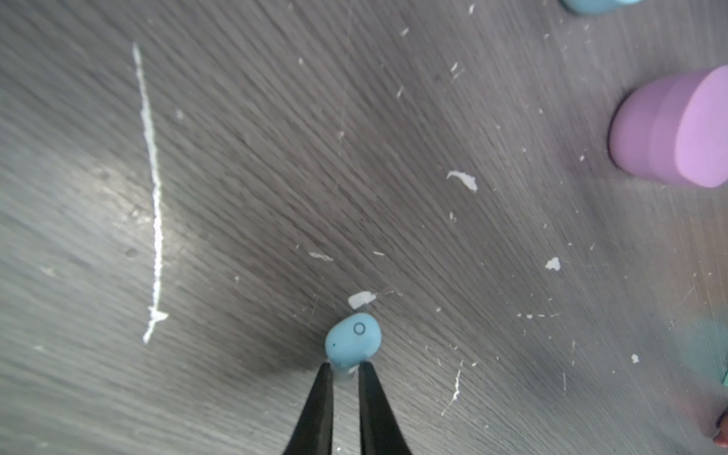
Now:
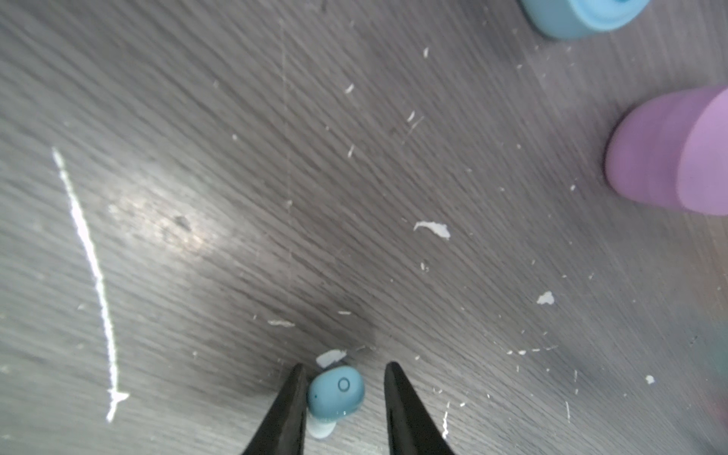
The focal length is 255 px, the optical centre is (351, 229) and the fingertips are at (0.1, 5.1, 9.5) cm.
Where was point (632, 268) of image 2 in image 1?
[626, 244]
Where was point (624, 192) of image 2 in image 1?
[626, 166]
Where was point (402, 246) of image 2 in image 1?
[435, 192]
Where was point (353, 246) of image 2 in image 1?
[393, 186]
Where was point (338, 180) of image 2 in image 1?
[386, 118]
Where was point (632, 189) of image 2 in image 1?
[634, 159]
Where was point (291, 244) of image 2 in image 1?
[339, 175]
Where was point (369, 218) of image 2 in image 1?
[409, 160]
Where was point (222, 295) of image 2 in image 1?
[270, 219]
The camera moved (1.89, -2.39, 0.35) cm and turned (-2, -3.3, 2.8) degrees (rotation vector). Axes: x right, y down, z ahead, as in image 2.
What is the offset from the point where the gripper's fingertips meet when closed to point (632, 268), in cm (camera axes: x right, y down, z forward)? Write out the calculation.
Match in image 1: (626, 244)
Lens distortion: small
With the camera's turn undone = (626, 244) rotated by (2, 3.3, -2.8) degrees = (660, 221)
Disparity in y = 221 - 268 = -47 px
Pixels from centre = 221 - 229 = -8 px
Depth = (focal length * move down - pixels from centre * move ahead) / disparity = (255 * (-2.39) - (-8) * 0.35) / (-47) = (-609.45 - (-2.8)) / (-47) = -606.65 / (-47) = 12.9 cm
Right of the camera = (x - centre x) * depth / focal length = (632 - 351) * 12.9 / 255 = 14.2 cm
Down from the camera = (y - centre y) * depth / focal length = (268 - 229) * 12.9 / 255 = 2.0 cm
Offset = (right, down, depth) - fingertips = (14.2, 2.0, 12.9) - (0.1, 5.1, 9.5) = (14.1, -3.1, 3.4) cm
If I closed now, would that point be between the fingertips? no
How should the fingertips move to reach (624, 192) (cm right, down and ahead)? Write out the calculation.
Match in image 1: (626, 166)
Lens distortion: small
With the camera's turn undone = (626, 166) rotated by (2, 3.3, -2.8) degrees = (659, 137)
Disparity in y = 137 - 192 = -55 px
Pixels from centre = 137 - 229 = -92 px
Depth = (focal length * move down - pixels from centre * move ahead) / disparity = (255 * (-2.39) - (-92) * 0.35) / (-55) = (-609.45 - (-32.2)) / (-55) = -577.25 / (-55) = 10.5 cm
Right of the camera = (x - centre x) * depth / focal length = (624 - 351) * 10.5 / 255 = 11.2 cm
Down from the camera = (y - centre y) * depth / focal length = (192 - 229) * 10.5 / 255 = -1.5 cm
Offset = (right, down, depth) - fingertips = (11.2, -1.5, 10.5) - (0.1, 5.1, 9.5) = (11.1, -6.6, 1.0) cm
If I closed now, would that point be between the fingertips? no
